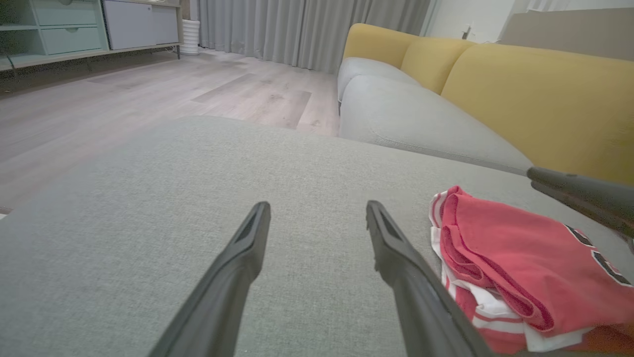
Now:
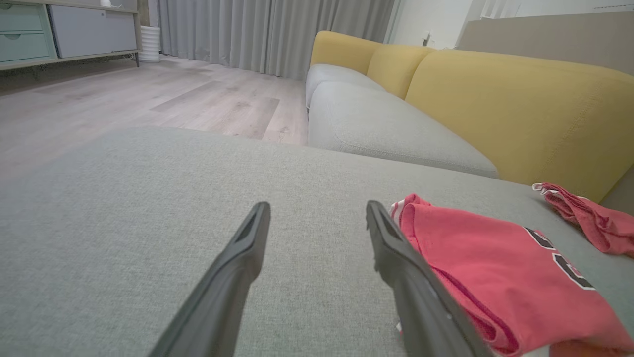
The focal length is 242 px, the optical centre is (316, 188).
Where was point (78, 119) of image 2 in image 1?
[128, 108]
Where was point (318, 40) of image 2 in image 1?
[352, 33]
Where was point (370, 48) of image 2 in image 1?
[405, 41]
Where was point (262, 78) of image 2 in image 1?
[295, 71]
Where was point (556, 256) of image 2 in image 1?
[595, 253]
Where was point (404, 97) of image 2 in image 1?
[440, 92]
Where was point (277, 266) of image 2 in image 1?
[329, 242]
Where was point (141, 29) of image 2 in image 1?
[183, 22]
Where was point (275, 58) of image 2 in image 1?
[308, 51]
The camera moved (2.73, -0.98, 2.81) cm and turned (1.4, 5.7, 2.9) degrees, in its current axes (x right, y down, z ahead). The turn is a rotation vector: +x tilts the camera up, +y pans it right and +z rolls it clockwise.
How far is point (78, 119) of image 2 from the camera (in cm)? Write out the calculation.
Match in image 1: (128, 108)
Lens distortion: too large to triangulate
Depth by eye: about 119.5 cm
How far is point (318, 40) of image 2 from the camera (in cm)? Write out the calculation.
Match in image 1: (352, 33)
Lens distortion: small
With the camera's turn undone = (352, 33) rotated by (-1.4, -5.7, -2.9) degrees = (320, 41)
Parallax in x = 320 - 318 = 2 px, too small to triangulate
Depth by eye: about 260.5 cm
